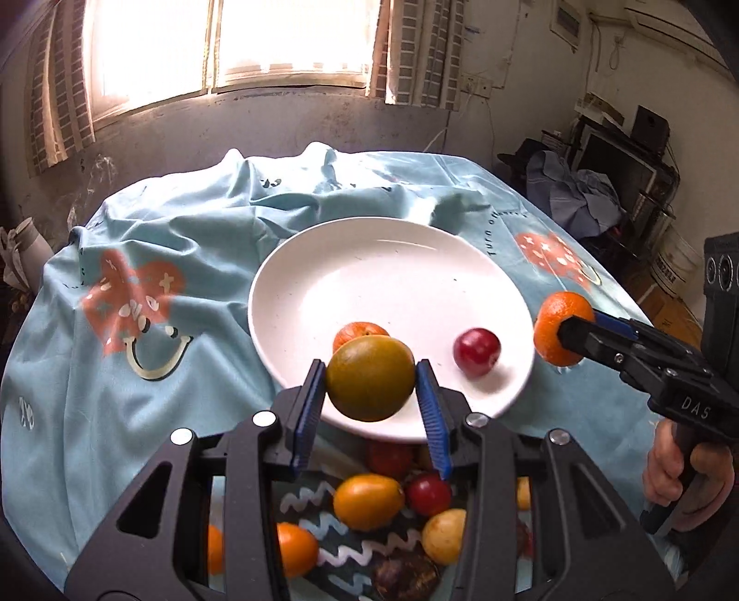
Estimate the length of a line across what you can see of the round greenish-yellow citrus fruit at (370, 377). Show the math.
True size ≈ 3.8 cm
Edges: (370, 334), (370, 422)
Size in pixels = 422 - 334 = 88 px
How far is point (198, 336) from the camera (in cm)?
21.5
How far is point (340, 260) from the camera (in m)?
0.301
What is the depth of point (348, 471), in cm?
15.6
